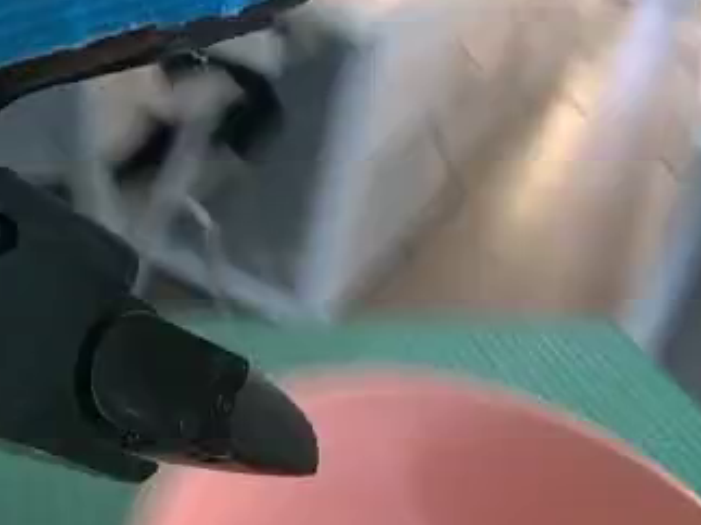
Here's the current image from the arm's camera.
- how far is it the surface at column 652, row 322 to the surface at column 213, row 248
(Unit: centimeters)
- I'd say 79.7 cm.
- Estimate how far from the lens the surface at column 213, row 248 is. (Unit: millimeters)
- Depth: 1624 mm.
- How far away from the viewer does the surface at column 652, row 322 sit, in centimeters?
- Its depth is about 143.4 cm.
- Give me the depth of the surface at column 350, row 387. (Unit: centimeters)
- Estimated at 30.7 cm.
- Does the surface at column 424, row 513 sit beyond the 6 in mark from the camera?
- Yep.
